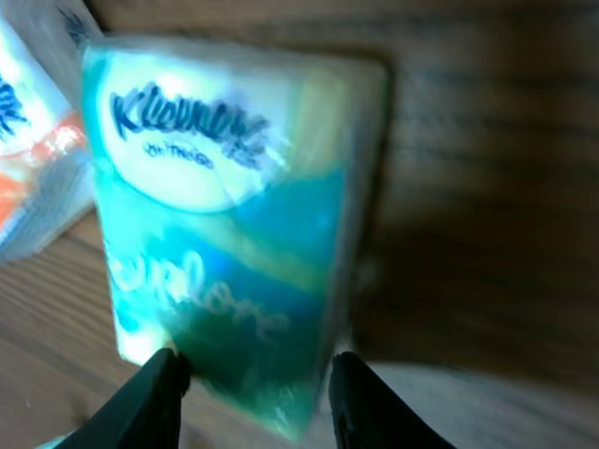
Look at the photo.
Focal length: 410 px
Query: Camera distance of pixel (255, 253), in centimetres?
Result: 7.6
Query: hey which is further back, pixel (462, 395) or pixel (563, 196)
Result: pixel (462, 395)
Query: Please give distance of pixel (176, 145) from pixel (462, 395). [centimetres]
Result: 8.4
Query: Given pixel (105, 157) and pixel (59, 218), return the one farther from the camera.
Result: pixel (59, 218)
Query: How much is the distance from pixel (59, 218) to pixel (331, 101), in centimetres?
Result: 8.6
Query: In this image, is pixel (176, 145) over 10 centimeters away from the camera? Yes or no?
Result: No
Query: Are the camera and pixel (331, 101) separated by more than 10 centimeters? Yes or no?
Result: No
